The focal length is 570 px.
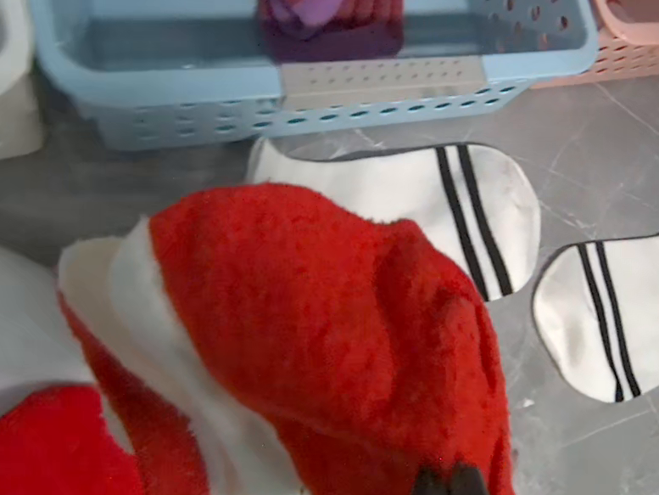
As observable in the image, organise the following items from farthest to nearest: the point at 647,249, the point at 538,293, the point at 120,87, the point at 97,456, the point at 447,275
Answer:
the point at 647,249, the point at 538,293, the point at 97,456, the point at 120,87, the point at 447,275

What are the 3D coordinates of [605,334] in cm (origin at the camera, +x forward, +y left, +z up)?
(29.8, -15.3, -4.6)

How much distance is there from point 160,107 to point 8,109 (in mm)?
53

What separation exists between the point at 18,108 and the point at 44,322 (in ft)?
0.25

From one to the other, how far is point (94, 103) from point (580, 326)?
0.25m

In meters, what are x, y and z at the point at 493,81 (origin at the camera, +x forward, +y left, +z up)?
(0.213, -0.064, 0.062)

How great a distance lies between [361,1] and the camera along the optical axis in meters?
0.29

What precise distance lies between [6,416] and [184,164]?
0.10 meters

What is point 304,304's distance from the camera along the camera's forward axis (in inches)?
3.81

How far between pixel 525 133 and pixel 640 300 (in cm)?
11.4

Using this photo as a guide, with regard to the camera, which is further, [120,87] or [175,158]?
[175,158]

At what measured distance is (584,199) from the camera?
1.035 feet

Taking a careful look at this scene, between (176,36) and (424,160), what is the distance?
0.13 m

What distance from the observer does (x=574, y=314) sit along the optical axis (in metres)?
0.30

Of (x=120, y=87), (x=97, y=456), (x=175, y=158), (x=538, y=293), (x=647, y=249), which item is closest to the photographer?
(x=120, y=87)

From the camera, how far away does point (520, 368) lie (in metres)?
0.29

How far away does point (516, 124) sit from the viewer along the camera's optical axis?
31.4 cm

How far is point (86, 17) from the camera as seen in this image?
0.855 ft

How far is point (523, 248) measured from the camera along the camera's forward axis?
0.966 ft

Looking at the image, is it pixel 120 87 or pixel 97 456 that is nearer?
pixel 120 87

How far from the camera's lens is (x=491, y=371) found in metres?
0.10

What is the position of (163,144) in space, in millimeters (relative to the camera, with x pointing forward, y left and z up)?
(258, 66, 42)
